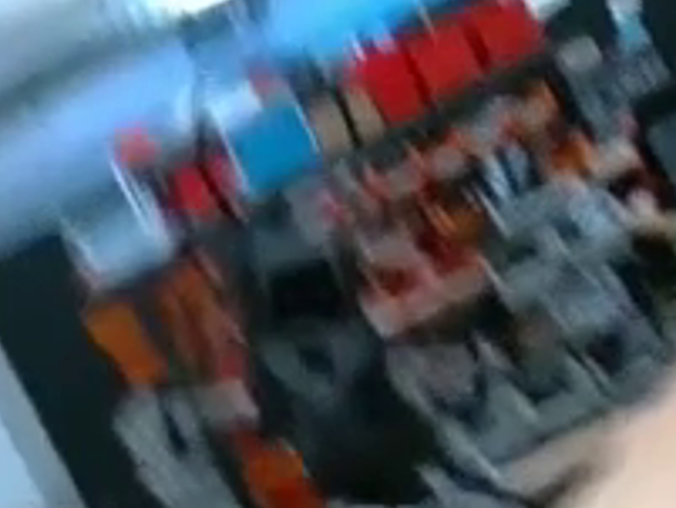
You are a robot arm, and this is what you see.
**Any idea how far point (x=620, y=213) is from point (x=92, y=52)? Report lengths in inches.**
About 106.5 inches.

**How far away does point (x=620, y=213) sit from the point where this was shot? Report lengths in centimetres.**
About 253.5 centimetres.

